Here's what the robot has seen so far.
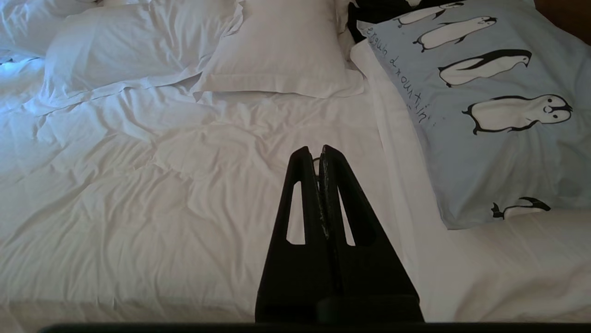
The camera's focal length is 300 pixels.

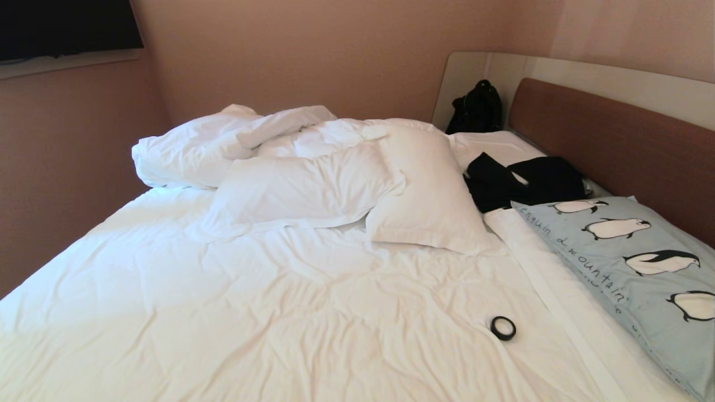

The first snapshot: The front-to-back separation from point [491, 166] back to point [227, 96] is 0.519 m.
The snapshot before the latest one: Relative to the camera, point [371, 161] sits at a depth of 0.670 m.
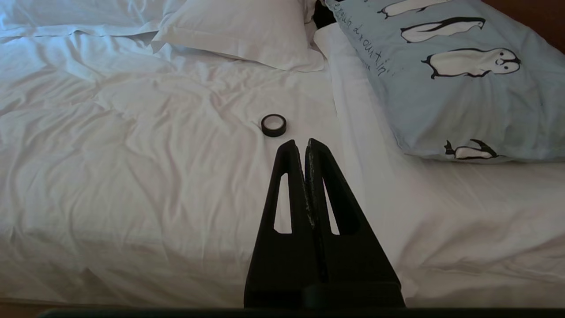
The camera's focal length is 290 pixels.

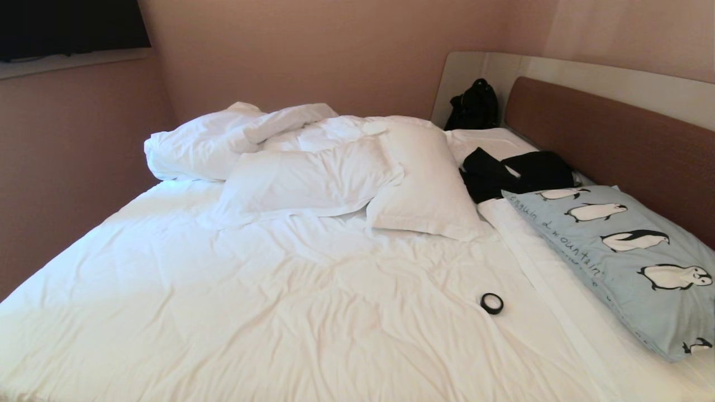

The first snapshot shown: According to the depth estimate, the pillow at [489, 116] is 0.417 m from the camera.
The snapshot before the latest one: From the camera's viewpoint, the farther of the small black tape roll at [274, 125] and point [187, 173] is the small black tape roll at [274, 125].
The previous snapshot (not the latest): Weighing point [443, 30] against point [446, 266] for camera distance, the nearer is point [446, 266].
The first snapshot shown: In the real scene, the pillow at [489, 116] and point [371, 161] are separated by 0.280 m, point to point.
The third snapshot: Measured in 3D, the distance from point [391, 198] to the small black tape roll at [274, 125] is 0.306 m.
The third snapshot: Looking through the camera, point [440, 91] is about 0.388 m away.
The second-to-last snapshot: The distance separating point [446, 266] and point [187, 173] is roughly 0.433 m.
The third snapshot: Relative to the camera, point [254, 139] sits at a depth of 0.594 m.
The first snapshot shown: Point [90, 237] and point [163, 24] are 0.694 m apart.
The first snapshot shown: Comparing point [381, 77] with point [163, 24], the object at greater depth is point [163, 24].
